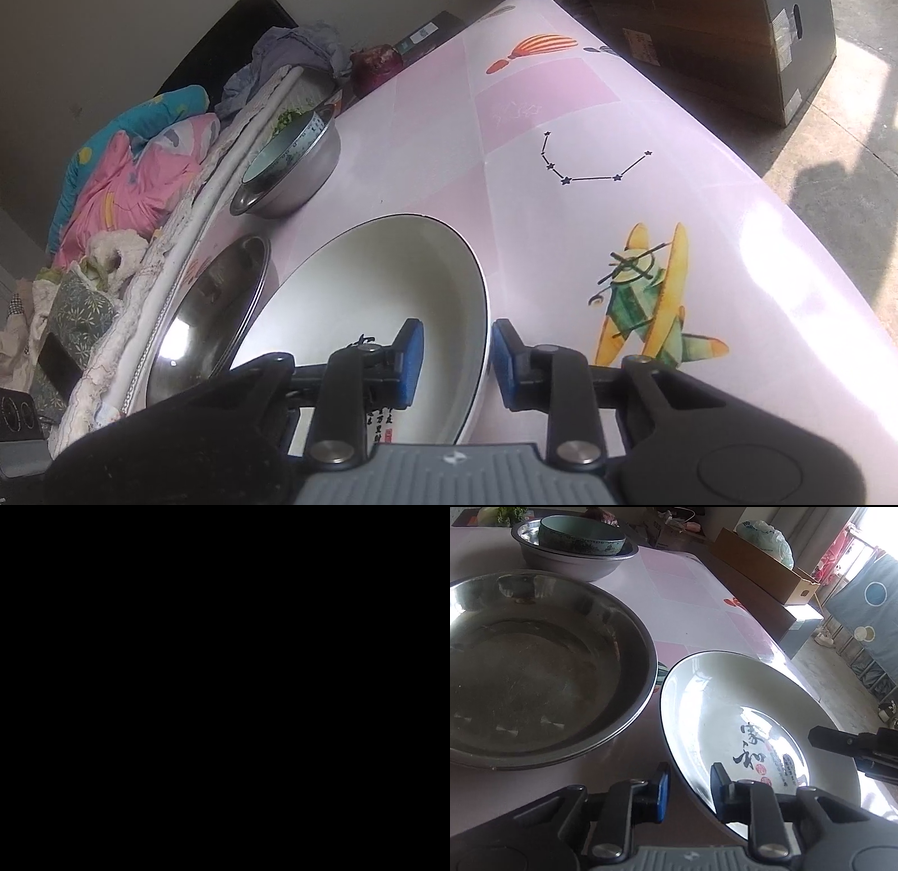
Question: The white plate at (748,718) and the spot at pixel (557,784): which of them is farther from the lens? Tell me briefly.
Answer: The farther one is the white plate at (748,718).

Question: What is the depth value of the spot at pixel (479,588)? Tell me briefly.
Answer: The depth is 18.7 cm.

Question: Distance from the white plate at (748,718) to the stacked steel basins at (518,668)? Tell me briefly.
Answer: Straight line: 18.3 cm.

